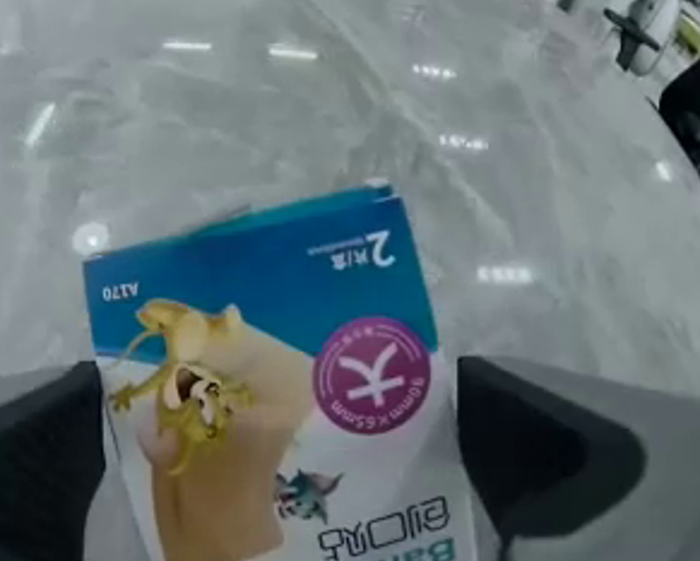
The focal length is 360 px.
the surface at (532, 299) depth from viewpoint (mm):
199
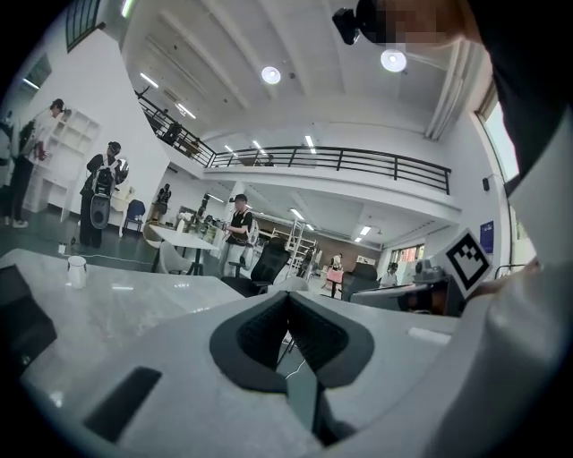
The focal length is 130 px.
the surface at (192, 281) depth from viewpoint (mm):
675
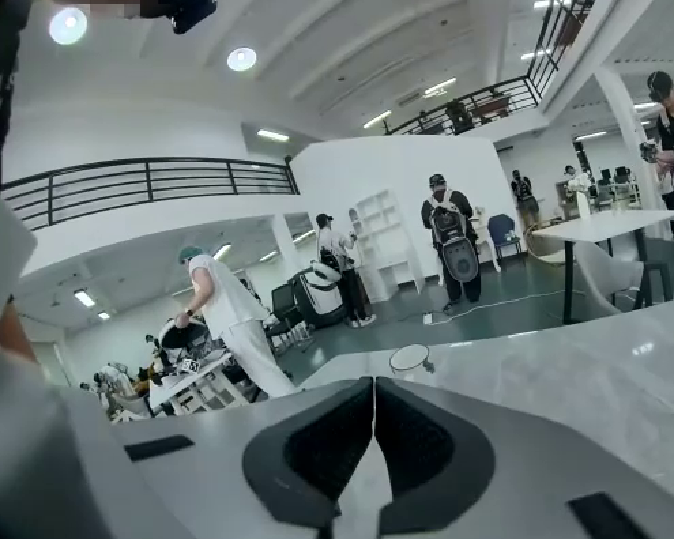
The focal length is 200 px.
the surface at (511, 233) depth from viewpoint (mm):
2549
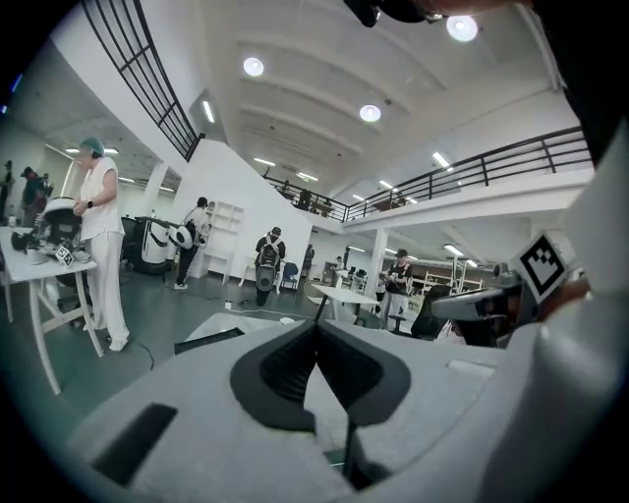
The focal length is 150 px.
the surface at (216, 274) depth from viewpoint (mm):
3689
